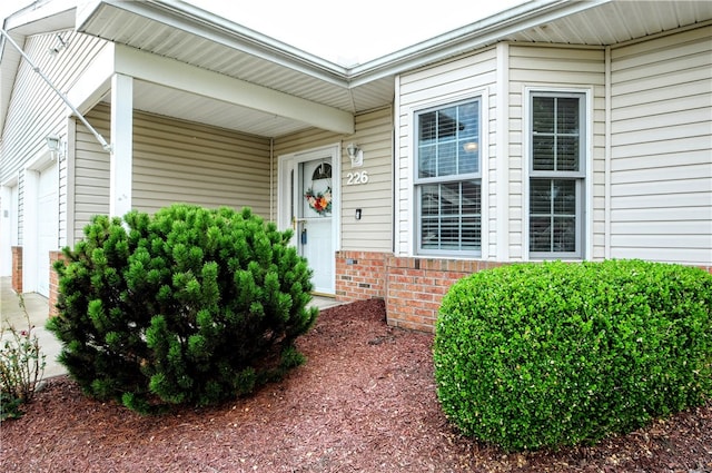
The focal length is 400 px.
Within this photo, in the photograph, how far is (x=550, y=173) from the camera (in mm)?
3803

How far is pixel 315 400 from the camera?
2711 millimetres

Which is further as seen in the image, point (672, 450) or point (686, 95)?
point (686, 95)

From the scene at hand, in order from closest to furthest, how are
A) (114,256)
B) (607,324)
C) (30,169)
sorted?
(607,324) < (114,256) < (30,169)

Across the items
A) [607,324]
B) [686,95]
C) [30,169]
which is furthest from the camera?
[30,169]

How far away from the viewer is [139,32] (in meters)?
3.70

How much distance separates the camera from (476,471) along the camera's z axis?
195 centimetres

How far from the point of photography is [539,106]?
3.85 metres

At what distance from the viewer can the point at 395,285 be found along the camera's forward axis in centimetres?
434

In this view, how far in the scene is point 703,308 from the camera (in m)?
2.26

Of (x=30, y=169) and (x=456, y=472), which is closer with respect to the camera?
(x=456, y=472)

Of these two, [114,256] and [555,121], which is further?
[555,121]

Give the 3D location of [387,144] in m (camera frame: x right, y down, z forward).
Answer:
(0.44, -1.28, 5.60)

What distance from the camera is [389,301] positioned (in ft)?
14.3

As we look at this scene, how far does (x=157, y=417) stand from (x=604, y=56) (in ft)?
16.0

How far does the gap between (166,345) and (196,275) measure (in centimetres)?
46

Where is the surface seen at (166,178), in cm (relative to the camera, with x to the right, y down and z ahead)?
(-273, -83, 579)

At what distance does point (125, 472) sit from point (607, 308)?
2.70m

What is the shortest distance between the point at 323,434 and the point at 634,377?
1.66m

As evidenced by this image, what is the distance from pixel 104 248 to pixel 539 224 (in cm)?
361

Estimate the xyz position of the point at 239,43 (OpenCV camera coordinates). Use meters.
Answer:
(-1.16, -1.93, 4.03)

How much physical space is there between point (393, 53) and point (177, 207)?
2.85 meters

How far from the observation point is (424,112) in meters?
4.37
